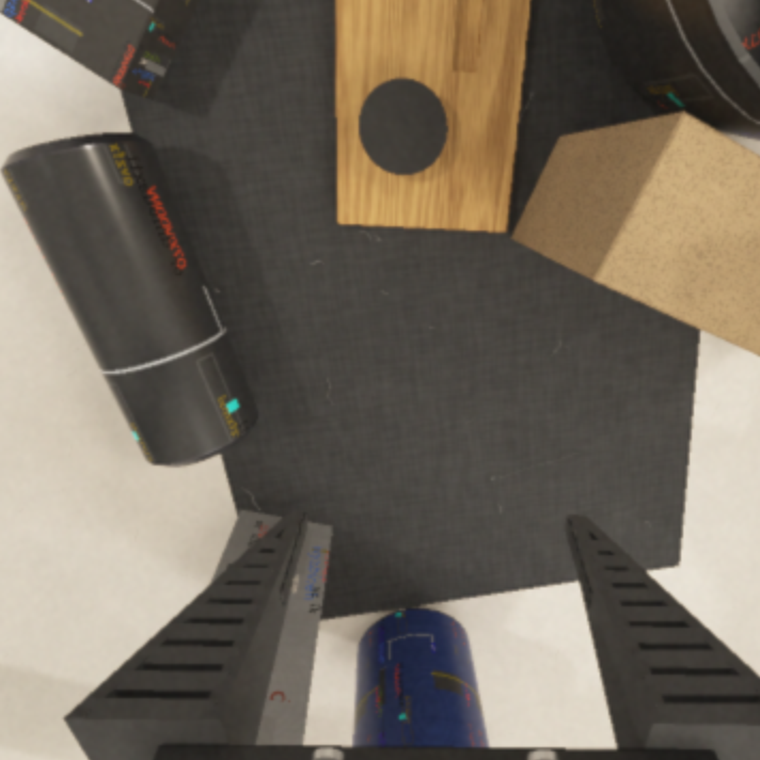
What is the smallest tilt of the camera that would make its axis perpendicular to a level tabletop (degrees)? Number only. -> 22
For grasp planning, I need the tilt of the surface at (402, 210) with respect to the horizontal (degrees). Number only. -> 0
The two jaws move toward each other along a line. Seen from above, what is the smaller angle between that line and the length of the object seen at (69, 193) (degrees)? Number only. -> 77
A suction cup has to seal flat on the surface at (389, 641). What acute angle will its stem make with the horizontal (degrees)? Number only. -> 0
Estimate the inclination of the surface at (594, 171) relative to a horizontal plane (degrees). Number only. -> 90
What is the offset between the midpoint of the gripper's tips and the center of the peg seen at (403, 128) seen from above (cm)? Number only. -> 10.7
